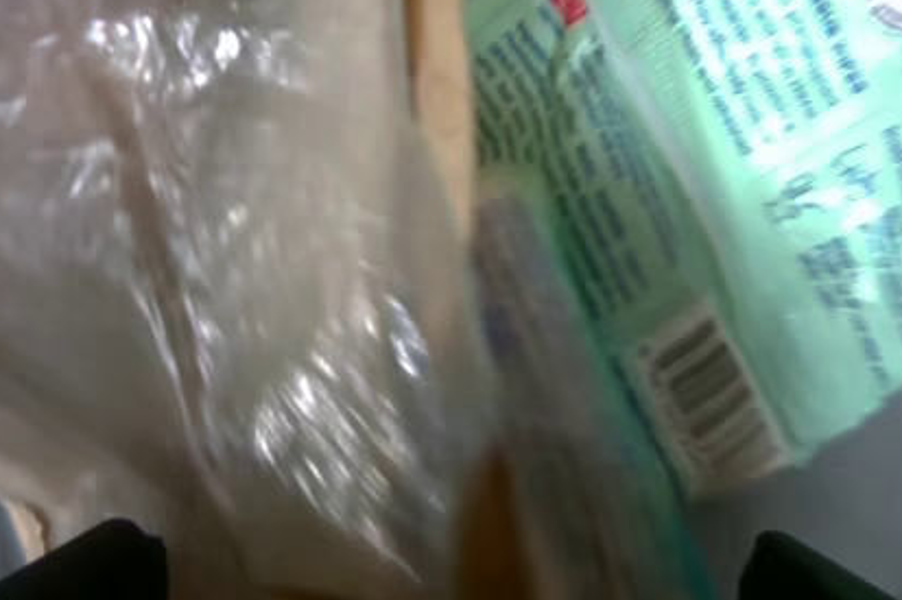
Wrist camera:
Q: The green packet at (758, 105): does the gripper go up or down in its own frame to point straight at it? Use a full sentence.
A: For pointing at the green packet at (758, 105), the required vertical shift in the gripper's own frame is up.
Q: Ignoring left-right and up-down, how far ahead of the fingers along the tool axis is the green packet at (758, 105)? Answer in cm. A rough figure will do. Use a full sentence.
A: The axial distance from the jaws to the green packet at (758, 105) is 2 centimeters.
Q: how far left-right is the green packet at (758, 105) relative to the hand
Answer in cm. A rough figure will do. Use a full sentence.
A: The arm's lateral step to align the jaws with the green packet at (758, 105) is 4 centimeters to the right.
